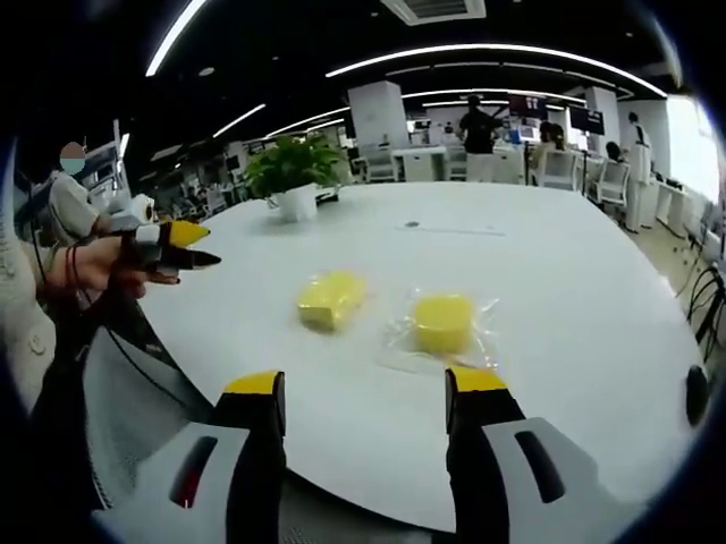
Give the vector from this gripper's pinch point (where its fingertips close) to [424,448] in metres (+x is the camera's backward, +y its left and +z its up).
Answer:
(-0.045, -0.045, -0.114)

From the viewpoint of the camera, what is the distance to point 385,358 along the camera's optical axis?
0.28 m

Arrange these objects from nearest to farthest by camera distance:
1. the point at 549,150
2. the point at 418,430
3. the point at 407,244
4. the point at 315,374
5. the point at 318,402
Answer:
the point at 418,430, the point at 318,402, the point at 315,374, the point at 407,244, the point at 549,150

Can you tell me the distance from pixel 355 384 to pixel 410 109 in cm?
645.2

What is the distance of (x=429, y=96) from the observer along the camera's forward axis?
15.514 feet

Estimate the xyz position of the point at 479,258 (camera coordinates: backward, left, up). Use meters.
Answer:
(-0.434, -0.226, 0.018)

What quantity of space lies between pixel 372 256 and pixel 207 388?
0.41 m

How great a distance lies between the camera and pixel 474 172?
2.54 metres

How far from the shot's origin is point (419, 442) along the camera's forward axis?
17.9 centimetres

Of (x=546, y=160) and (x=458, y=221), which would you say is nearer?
(x=458, y=221)

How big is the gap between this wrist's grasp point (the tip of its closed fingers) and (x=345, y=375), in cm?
16.3

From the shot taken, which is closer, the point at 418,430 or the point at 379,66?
the point at 418,430

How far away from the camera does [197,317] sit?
0.42m

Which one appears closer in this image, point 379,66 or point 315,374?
point 315,374

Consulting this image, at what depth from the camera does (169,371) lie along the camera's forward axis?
26.9cm

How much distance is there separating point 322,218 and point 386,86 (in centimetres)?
531.6

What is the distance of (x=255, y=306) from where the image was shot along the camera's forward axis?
0.43 m

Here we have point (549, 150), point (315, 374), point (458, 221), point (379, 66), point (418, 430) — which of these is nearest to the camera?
point (418, 430)

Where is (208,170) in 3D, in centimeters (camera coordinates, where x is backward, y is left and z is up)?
(-480.6, 398.0, 249.5)

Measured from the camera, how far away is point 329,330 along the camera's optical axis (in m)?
0.34

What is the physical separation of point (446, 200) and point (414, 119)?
5.68 m

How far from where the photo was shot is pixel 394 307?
363mm

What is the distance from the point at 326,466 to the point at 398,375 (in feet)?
0.43

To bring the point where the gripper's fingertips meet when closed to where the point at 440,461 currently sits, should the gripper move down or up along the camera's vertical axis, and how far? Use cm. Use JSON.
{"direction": "down", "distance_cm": 12.0}

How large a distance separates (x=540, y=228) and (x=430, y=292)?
40.4 centimetres

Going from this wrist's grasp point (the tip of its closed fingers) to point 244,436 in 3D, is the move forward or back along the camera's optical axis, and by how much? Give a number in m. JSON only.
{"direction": "back", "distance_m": 0.074}

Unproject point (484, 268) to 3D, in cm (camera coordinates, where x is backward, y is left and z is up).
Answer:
(-40.6, -22.4, 0.0)
